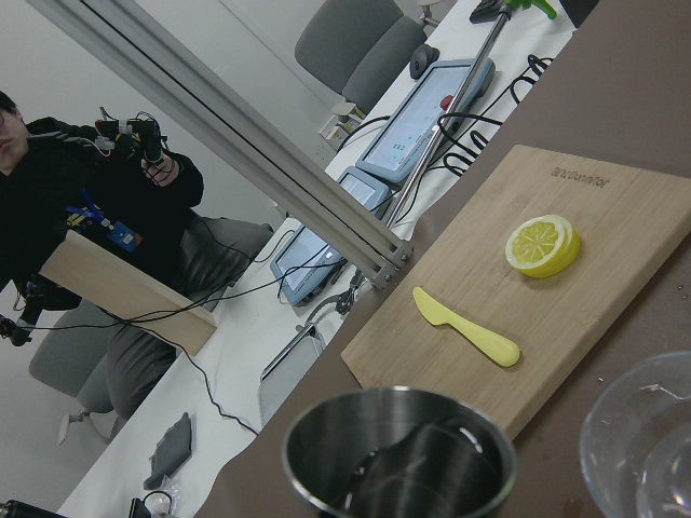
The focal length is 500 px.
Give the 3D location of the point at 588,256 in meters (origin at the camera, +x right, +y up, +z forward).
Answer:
(0.209, 0.005, 0.431)

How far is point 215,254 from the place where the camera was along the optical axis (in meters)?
1.413

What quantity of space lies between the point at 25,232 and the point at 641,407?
3.769 feet

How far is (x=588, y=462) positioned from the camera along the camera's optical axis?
0.541ft

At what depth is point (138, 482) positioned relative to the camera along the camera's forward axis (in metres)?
1.074

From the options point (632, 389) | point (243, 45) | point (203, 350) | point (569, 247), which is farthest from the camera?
point (243, 45)

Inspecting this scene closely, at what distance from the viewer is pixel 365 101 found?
6.421ft

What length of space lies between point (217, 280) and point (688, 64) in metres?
1.191

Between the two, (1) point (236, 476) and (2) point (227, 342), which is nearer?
(1) point (236, 476)

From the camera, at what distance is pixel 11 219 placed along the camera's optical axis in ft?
3.305

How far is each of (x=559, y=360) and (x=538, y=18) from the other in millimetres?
812

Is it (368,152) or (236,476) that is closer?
(236,476)

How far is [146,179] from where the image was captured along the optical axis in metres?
1.456

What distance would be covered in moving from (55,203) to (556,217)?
3.207ft

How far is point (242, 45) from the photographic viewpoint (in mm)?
2304

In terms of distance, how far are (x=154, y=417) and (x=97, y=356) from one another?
1241mm

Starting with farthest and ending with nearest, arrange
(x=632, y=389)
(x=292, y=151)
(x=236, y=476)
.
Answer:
(x=236, y=476) > (x=292, y=151) > (x=632, y=389)

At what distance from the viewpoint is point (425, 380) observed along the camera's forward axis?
1.592 feet

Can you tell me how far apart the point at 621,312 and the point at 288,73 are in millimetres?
2284

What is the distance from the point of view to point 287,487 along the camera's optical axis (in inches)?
22.18

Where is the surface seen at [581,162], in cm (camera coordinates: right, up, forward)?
(23.4, 9.9, 50.0)

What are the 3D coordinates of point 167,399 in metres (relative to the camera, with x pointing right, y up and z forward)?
(-0.428, -0.332, 1.207)

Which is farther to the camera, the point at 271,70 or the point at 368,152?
the point at 271,70
